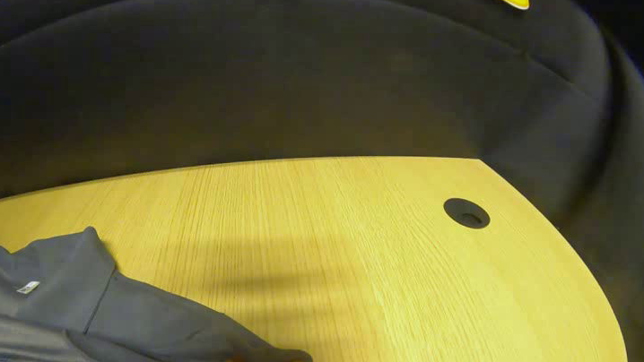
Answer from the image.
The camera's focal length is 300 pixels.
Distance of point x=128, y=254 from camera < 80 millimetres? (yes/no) no
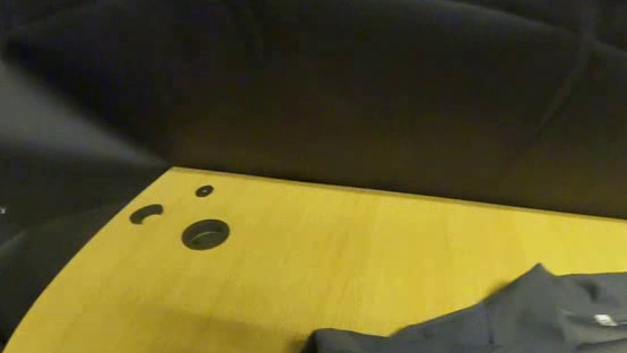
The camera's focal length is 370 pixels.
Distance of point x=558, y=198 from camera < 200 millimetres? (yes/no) no
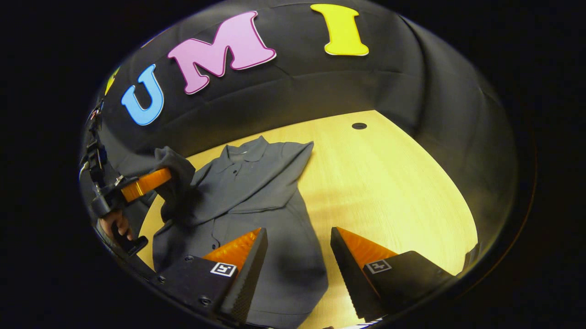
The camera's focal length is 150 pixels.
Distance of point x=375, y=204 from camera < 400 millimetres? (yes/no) yes
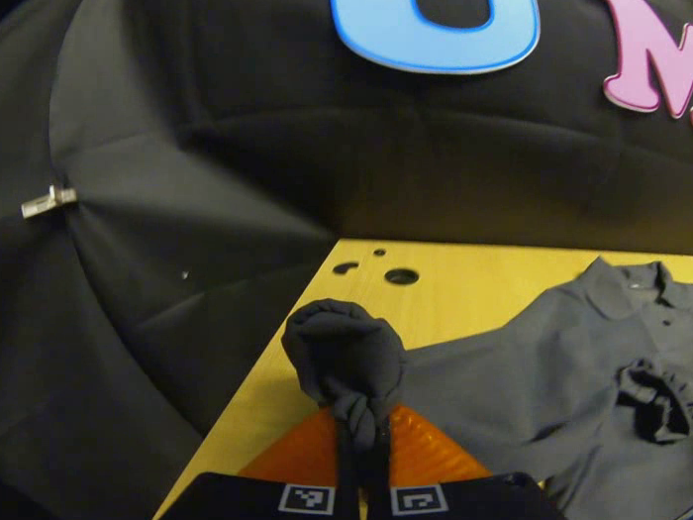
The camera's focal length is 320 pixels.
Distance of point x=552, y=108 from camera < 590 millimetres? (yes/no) yes
